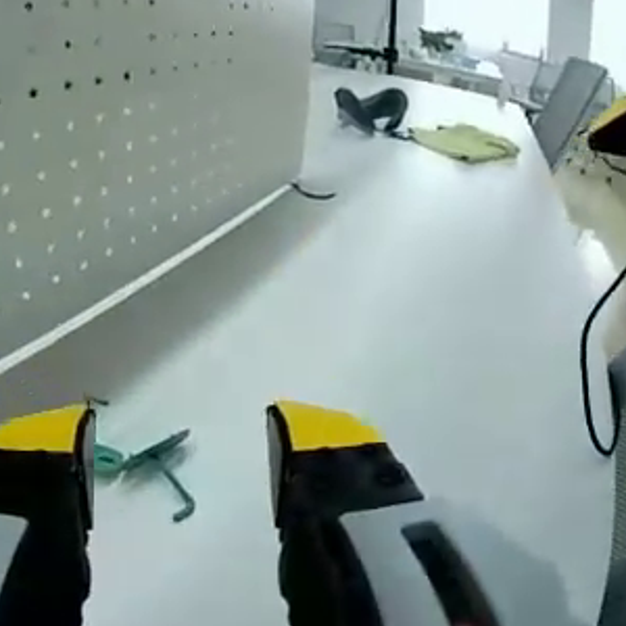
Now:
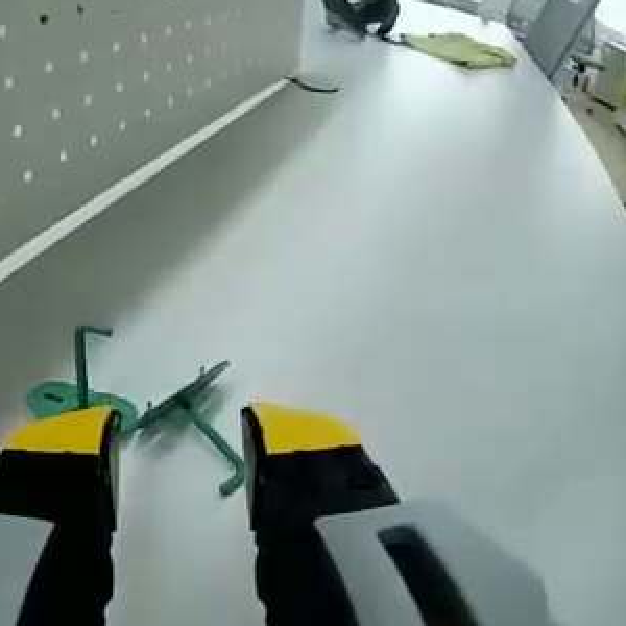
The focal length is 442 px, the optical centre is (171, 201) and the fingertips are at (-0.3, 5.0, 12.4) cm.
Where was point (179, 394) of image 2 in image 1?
[150, 450]
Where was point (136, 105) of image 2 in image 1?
[124, 207]
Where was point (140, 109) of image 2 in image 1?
[127, 210]
